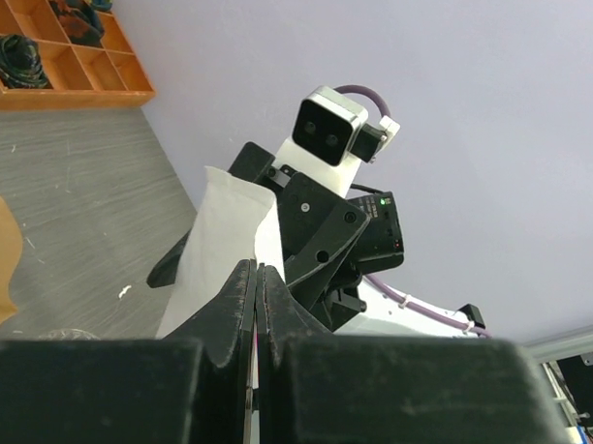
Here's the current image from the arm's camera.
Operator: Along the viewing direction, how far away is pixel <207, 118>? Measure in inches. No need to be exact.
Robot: roughly 32 inches
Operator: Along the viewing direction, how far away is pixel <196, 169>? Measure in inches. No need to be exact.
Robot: roughly 34 inches
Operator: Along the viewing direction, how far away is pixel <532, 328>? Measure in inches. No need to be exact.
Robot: roughly 31 inches
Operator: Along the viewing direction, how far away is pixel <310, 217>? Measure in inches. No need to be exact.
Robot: roughly 11 inches
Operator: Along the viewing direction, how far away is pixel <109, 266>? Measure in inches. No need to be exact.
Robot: roughly 23 inches
